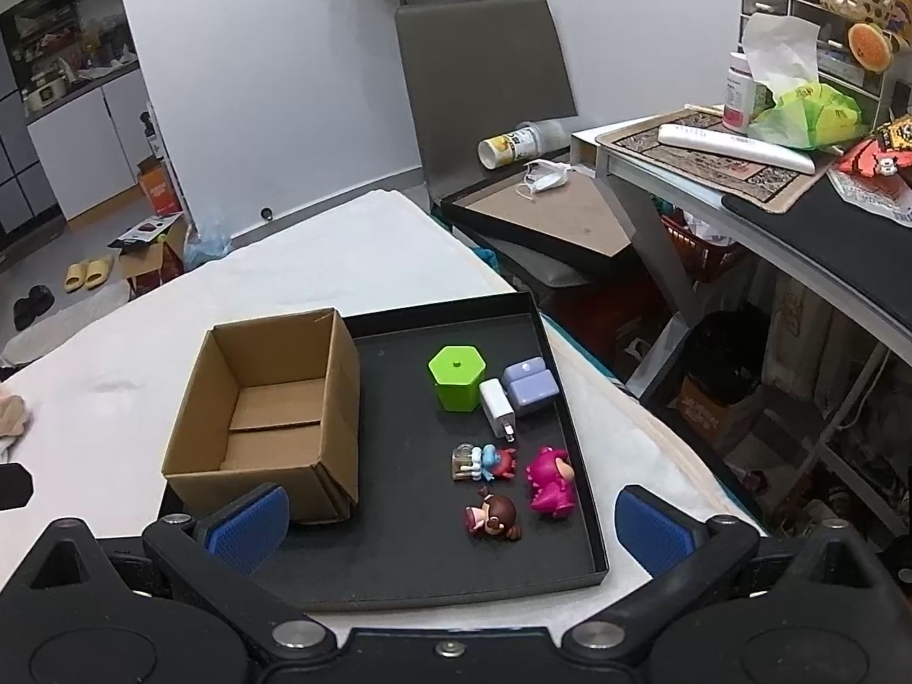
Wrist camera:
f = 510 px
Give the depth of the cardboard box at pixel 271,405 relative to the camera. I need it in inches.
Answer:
About 21.5 inches from the camera.
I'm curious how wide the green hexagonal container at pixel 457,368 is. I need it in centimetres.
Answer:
4.8 centimetres
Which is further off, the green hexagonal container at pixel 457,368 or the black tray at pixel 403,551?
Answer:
The green hexagonal container is further away.
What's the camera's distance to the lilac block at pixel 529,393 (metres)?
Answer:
Roughly 0.486 metres.
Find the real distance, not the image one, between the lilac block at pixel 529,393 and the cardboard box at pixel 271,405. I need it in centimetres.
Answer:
I'd say 28.4 centimetres.
